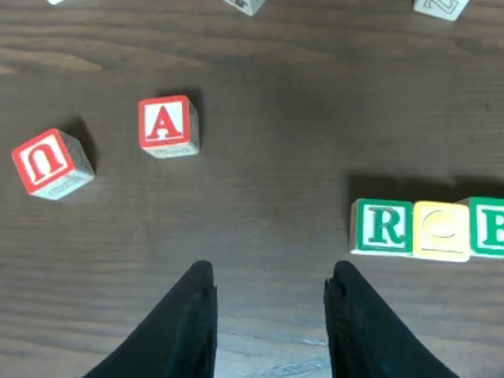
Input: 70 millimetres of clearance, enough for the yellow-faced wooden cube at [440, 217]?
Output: Yes
